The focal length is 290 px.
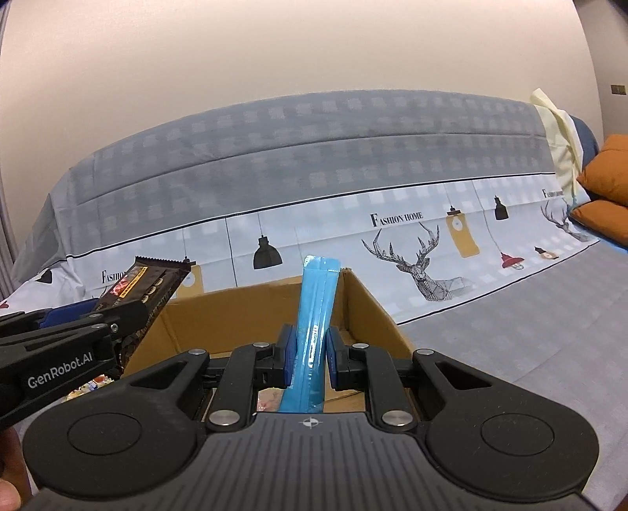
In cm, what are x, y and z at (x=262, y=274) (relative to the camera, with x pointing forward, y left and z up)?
(57.2, 9.8, -2.0)

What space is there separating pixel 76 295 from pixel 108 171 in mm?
301

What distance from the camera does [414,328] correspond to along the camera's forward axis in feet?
1.534

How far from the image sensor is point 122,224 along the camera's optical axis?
0.562 meters

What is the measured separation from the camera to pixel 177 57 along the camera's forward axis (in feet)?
2.023

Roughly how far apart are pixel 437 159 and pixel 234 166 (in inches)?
19.20

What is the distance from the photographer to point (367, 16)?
0.653 m

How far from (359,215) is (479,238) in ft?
1.026

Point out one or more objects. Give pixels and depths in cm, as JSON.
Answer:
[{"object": "slim blue stick pack", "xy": [314, 314], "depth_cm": 15.0}, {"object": "open cardboard box", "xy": [369, 307], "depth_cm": 33.6}]

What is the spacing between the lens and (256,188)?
1.970 ft

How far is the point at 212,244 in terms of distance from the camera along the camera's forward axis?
58.0cm

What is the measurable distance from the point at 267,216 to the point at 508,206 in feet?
2.117

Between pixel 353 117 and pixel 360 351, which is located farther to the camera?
pixel 353 117

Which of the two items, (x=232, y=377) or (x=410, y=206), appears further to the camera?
(x=410, y=206)

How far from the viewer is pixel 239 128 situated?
0.586 meters

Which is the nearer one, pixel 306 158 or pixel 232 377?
pixel 232 377

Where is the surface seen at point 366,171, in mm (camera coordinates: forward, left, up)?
(631, -121, 209)

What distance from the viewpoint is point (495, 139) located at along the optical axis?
67.4 centimetres
